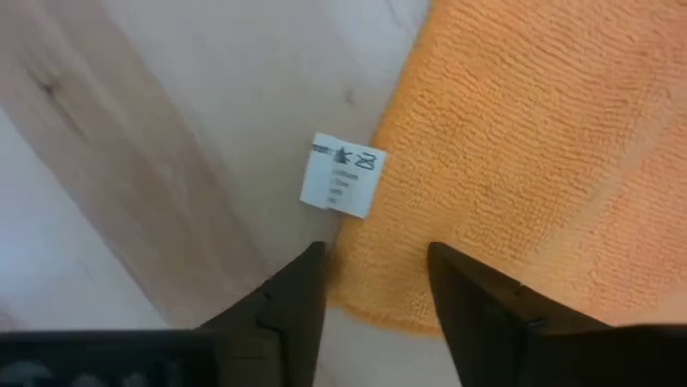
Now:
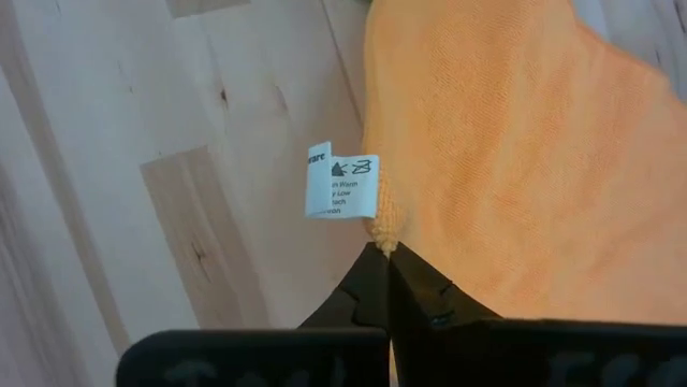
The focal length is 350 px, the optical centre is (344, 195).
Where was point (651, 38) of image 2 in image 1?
out of view
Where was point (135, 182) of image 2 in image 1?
out of view
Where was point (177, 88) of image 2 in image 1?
out of view
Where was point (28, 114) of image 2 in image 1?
out of view
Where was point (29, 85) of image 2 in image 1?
out of view
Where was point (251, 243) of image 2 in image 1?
[64, 49]
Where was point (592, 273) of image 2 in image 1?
out of view
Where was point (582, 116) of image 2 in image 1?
out of view
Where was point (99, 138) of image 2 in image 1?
out of view
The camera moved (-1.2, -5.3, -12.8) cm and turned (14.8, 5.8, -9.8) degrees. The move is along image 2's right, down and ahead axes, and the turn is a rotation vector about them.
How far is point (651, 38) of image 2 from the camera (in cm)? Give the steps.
Same point in image 1: out of view, so can't triangulate
Estimated depth ≈ 28.5 cm
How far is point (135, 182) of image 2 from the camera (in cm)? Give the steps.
Same point in image 1: out of view, so can't triangulate
Estimated depth ≈ 19.3 cm
